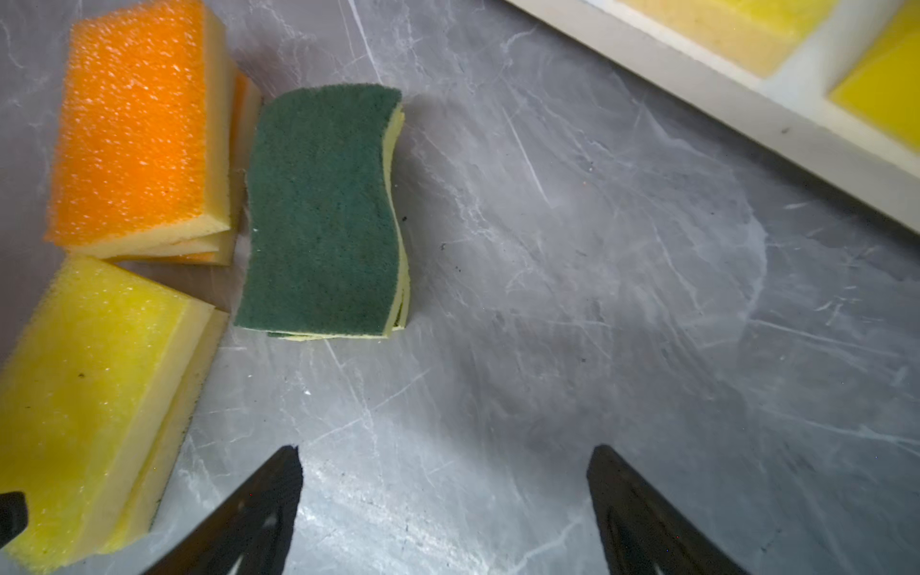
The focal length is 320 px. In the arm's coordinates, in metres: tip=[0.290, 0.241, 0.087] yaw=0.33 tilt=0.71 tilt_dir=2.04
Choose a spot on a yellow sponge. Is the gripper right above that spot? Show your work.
Yellow sponge: pixel (97, 364)
Where the gripper would land: (463, 418)
Error right in the picture ≈ -0.166 m
Error up in the picture ≈ 0.027 m
Picture right, in the arm's axes = (cos(yaw), sin(yaw)) = (cos(0.33), sin(0.33)) = (0.946, 0.324)
Picture up, in the arm's axes = (-sin(yaw), cos(yaw)) = (-0.324, 0.946)
Move = error right * picture right + error up * picture up = -0.166 * (0.946, 0.324) + 0.027 * (-0.324, 0.946) = (-0.166, -0.028) m
New position = tip + move = (0.290, 0.241) + (-0.166, -0.028) = (0.124, 0.213) m
Distance to move = sqrt((-0.166)^2 + (-0.028)^2) = 0.168 m
Lined up (within 0.02 m)? 0.168 >= 0.02, so no
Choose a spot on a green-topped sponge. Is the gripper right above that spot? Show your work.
Green-topped sponge: pixel (327, 276)
Where the gripper would land: (463, 418)
Error right in the picture ≈ -0.052 m
Error up in the picture ≈ 0.060 m
Picture right, in the arm's axes = (cos(yaw), sin(yaw)) = (cos(0.33), sin(0.33)) = (0.946, 0.324)
Picture up, in the arm's axes = (-sin(yaw), cos(yaw)) = (-0.324, 0.946)
Move = error right * picture right + error up * picture up = -0.052 * (0.946, 0.324) + 0.060 * (-0.324, 0.946) = (-0.069, 0.040) m
New position = tip + move = (0.290, 0.241) + (-0.069, 0.040) = (0.221, 0.281) m
Distance to move = sqrt((-0.069)^2 + 0.040^2) = 0.080 m
Lined up (within 0.02 m)? 0.080 >= 0.02, so no
